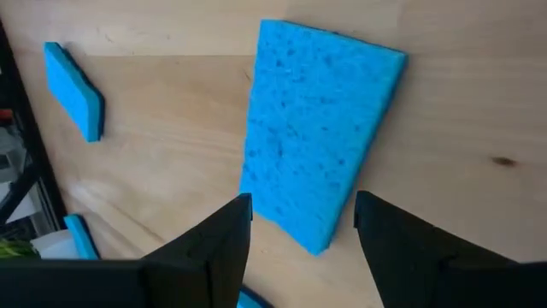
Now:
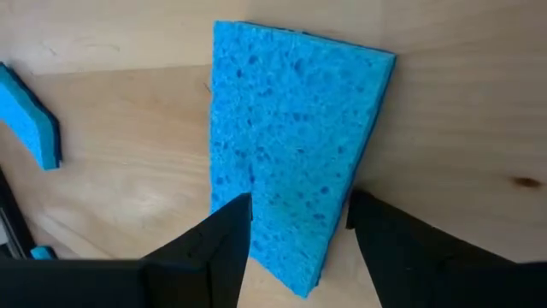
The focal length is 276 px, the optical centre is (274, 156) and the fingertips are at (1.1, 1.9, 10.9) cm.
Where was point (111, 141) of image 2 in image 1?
[155, 117]
